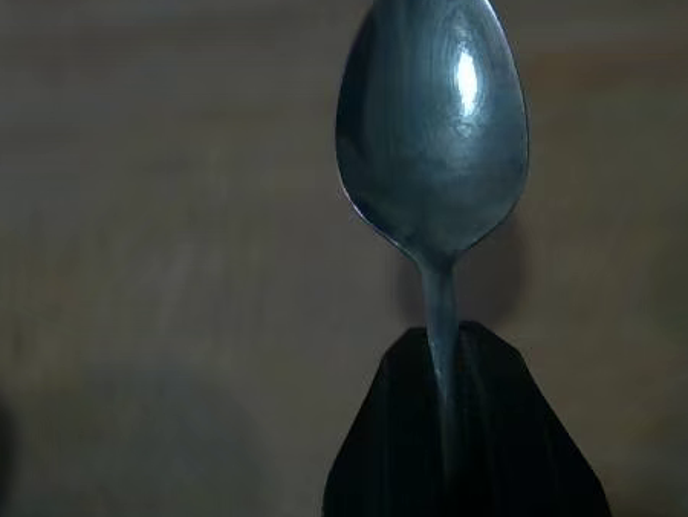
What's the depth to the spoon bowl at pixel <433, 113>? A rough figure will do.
about 11 cm
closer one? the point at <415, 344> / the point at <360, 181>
the point at <415, 344>
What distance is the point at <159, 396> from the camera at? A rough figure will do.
about 15 cm
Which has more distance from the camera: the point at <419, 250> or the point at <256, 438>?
the point at <256, 438>
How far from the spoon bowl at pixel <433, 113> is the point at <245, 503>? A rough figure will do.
about 9 cm
